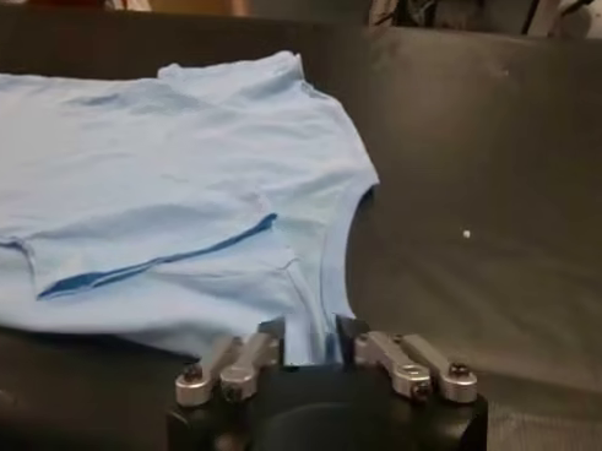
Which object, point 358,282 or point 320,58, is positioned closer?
point 358,282

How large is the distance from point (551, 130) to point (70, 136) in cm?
47.4

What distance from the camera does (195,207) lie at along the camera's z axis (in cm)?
29.7

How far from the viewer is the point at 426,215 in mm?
330

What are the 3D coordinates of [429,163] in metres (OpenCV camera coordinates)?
(0.118, -0.057, 0.374)

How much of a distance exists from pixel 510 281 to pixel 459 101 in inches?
9.47

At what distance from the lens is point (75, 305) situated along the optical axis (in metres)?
0.26

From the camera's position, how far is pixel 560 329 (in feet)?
0.85

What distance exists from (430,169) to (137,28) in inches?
19.66

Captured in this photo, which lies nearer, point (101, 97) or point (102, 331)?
point (102, 331)

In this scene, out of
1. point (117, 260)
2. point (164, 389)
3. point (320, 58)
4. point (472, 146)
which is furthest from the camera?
point (320, 58)

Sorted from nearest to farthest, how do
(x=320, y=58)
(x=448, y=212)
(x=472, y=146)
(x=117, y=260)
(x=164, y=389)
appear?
1. (x=164, y=389)
2. (x=117, y=260)
3. (x=448, y=212)
4. (x=472, y=146)
5. (x=320, y=58)

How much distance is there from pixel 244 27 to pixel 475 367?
0.55m

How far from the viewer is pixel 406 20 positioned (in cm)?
217.1

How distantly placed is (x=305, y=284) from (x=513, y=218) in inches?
7.17

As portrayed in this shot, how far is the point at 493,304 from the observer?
0.891ft

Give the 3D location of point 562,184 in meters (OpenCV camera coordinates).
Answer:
(0.227, -0.036, 0.353)

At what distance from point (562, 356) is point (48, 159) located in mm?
426

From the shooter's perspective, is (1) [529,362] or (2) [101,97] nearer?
(1) [529,362]

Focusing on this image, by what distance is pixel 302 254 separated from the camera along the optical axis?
0.924ft

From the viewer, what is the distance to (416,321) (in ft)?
0.86

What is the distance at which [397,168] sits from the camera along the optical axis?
370mm

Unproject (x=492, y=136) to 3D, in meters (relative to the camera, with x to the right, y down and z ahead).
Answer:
(0.188, -0.087, 0.401)
